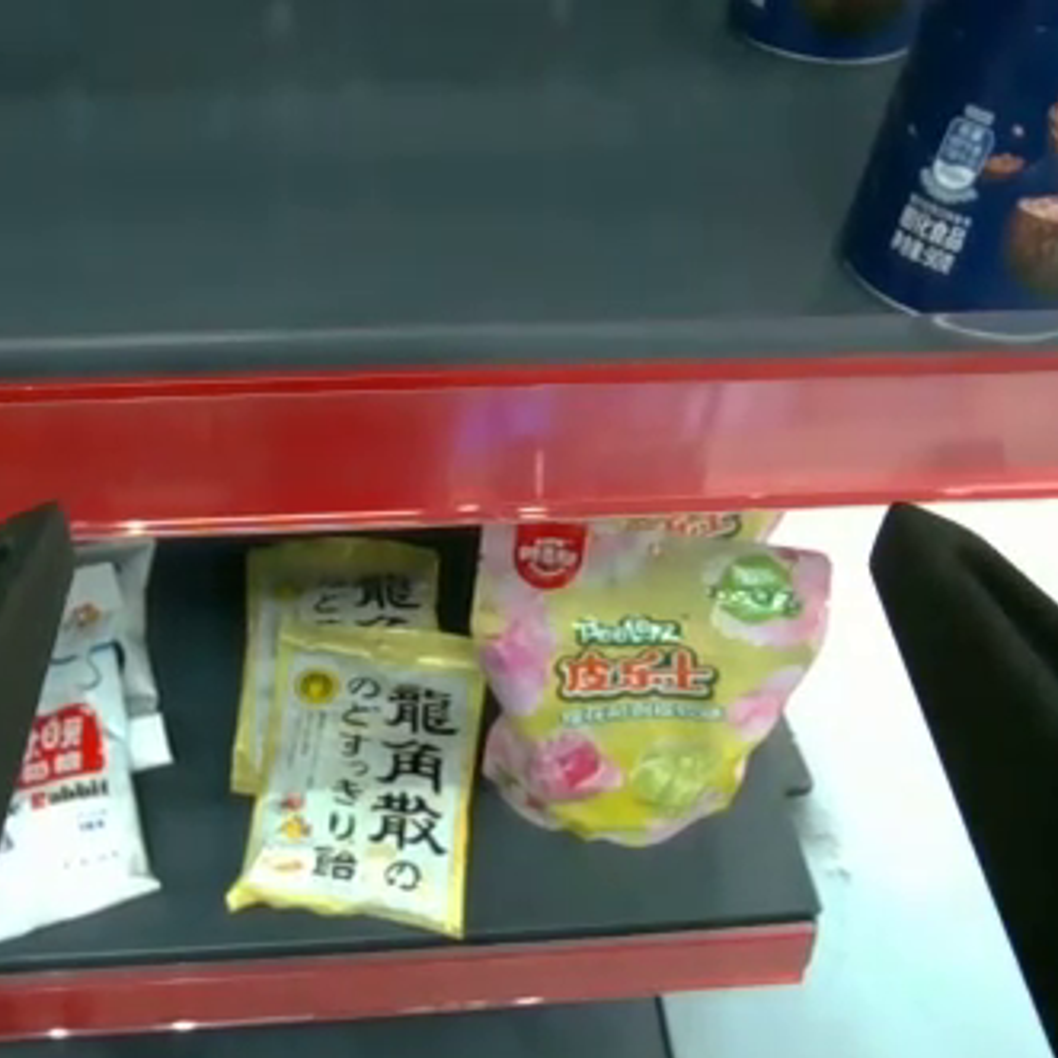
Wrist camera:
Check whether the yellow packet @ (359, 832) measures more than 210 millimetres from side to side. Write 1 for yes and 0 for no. 0
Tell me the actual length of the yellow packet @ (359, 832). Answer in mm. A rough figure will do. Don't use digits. One hundred eighty millimetres
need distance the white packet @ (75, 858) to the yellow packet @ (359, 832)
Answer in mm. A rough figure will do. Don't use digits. One hundred sixty-one millimetres
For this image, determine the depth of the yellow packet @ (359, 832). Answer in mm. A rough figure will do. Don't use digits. Six hundred one millimetres
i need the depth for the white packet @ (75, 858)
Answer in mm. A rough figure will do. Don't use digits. Five hundred ninety-four millimetres
